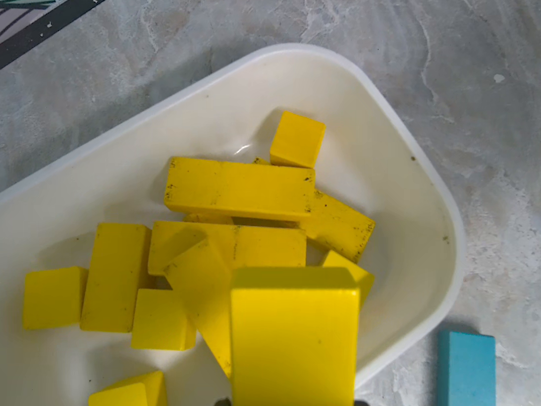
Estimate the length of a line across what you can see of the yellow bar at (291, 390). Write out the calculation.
True size ≈ 2.8 cm
Endpoints: (231, 390), (353, 391)
Size in the image = √((353 − 231)² + (391 − 390)²) = 122 px
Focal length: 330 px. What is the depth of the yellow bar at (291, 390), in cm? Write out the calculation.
Depth = focal length × true size / size in the image = 330 × 2.8 / 122 = 7.6 cm
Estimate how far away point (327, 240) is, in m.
0.214
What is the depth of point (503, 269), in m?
0.232
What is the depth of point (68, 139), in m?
0.241
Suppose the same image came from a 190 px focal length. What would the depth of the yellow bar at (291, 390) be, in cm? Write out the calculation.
Depth = focal length × true size / size in the image = 190 × 2.8 / 122 = 4.4 cm
